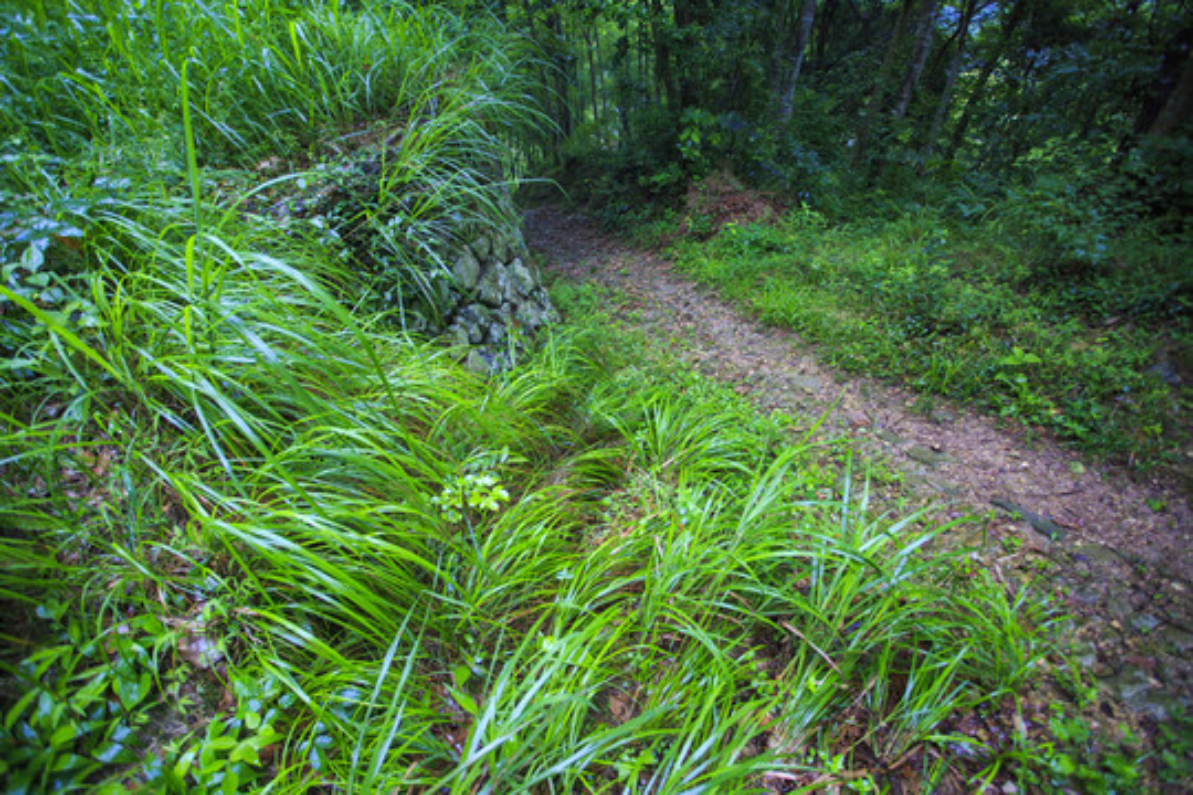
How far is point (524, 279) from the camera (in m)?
4.01
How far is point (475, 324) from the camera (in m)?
3.25
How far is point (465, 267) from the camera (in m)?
3.28
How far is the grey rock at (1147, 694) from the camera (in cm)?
149.7
